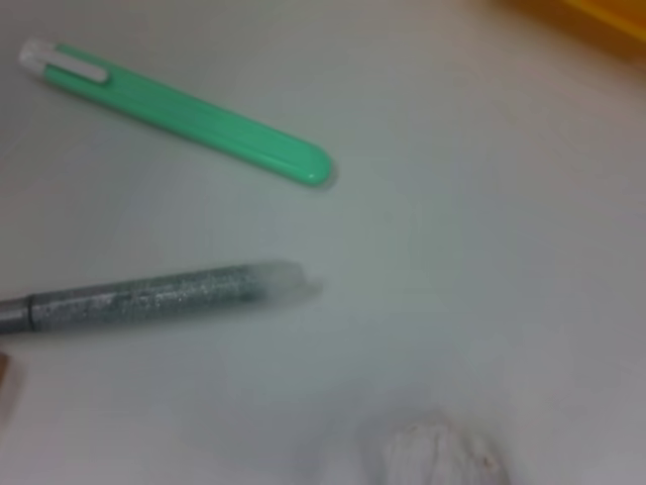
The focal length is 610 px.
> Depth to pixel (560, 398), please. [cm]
23.2 centimetres
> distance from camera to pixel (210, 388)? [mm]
230 millimetres
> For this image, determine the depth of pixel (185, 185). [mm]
245 millimetres
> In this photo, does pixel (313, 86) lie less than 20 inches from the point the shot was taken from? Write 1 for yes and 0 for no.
1
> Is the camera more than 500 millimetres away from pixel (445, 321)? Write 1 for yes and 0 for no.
0
